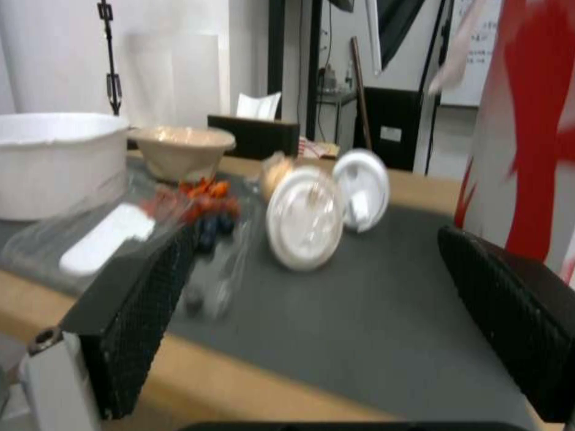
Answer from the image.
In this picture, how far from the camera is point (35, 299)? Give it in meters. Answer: approx. 0.295 meters
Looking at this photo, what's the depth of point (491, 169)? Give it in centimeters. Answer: approx. 31.0 centimeters
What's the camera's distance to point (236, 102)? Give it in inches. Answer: approx. 35.9 inches
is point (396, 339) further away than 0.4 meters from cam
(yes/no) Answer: no
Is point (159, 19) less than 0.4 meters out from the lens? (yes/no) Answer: no
